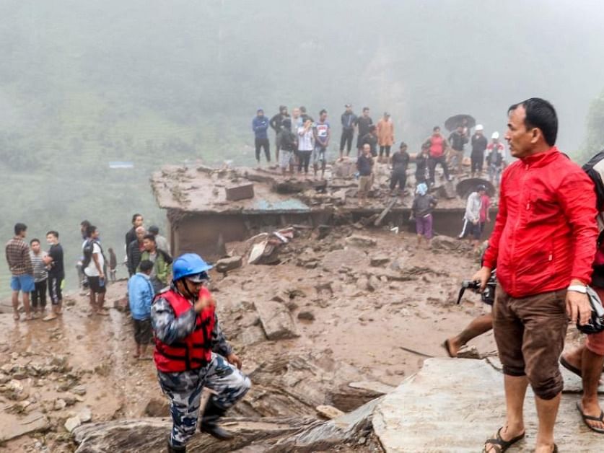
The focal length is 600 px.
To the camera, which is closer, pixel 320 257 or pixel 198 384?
pixel 198 384

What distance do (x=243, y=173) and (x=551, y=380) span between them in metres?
14.1

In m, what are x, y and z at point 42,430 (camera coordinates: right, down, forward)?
(-2.77, 2.18, 6.42)

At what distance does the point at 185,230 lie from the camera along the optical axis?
13.9 metres

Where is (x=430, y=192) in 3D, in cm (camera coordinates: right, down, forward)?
(329, -86, 1521)

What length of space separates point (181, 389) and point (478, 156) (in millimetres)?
14101

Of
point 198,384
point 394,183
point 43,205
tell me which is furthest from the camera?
point 43,205

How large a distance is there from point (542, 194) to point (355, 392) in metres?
3.12

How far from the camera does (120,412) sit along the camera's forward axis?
7.08 m

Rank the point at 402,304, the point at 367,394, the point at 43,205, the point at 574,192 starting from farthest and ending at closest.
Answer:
the point at 43,205 → the point at 402,304 → the point at 367,394 → the point at 574,192

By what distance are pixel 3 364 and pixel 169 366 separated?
5632 mm

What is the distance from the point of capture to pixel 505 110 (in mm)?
57430

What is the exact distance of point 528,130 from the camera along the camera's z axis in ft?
8.50

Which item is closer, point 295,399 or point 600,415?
point 600,415

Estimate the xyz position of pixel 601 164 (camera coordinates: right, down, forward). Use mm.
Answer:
(1433, -299, 2826)

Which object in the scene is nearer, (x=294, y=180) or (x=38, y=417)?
(x=38, y=417)

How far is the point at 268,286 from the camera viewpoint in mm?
11262

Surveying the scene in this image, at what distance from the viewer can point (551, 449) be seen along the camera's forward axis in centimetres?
280

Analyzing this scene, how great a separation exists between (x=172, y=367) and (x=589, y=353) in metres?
2.44

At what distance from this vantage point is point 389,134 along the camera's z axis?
17.1 metres

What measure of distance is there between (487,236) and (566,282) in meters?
13.0

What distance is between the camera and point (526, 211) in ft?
8.66

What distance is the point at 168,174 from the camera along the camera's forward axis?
52.6 ft
